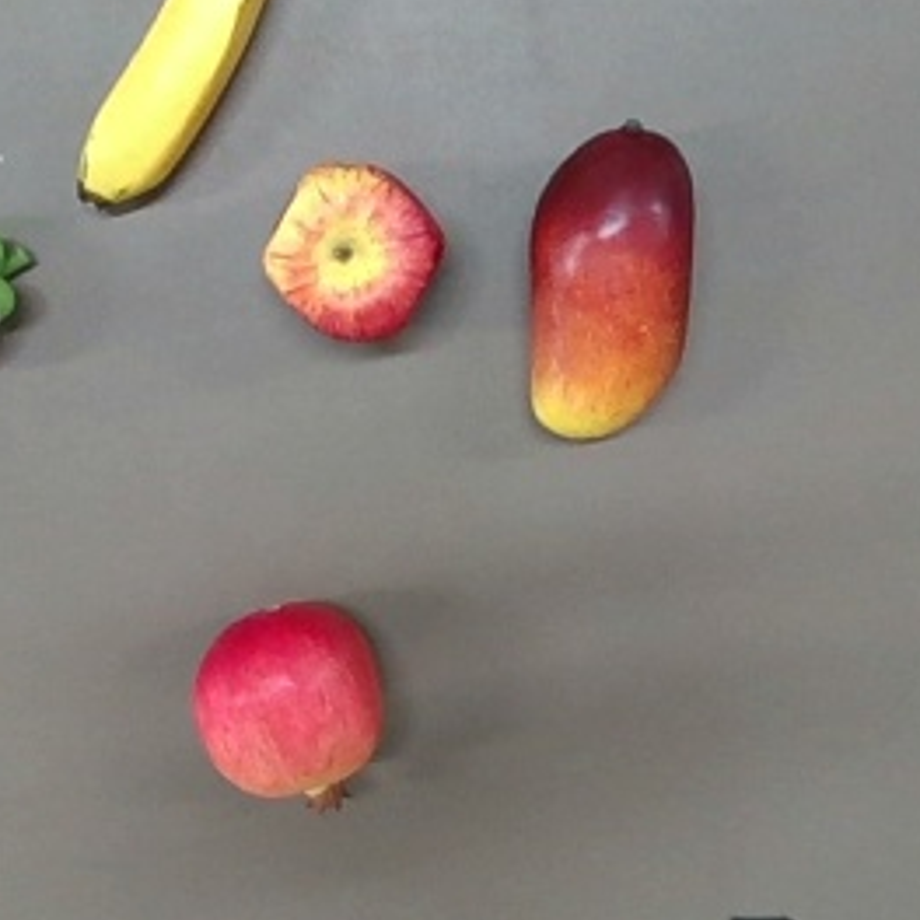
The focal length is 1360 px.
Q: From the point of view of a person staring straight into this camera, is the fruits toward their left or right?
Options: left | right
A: right
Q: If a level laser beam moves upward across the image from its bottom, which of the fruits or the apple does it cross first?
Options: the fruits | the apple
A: the fruits
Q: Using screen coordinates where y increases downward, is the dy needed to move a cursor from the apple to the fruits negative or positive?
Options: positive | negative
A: positive
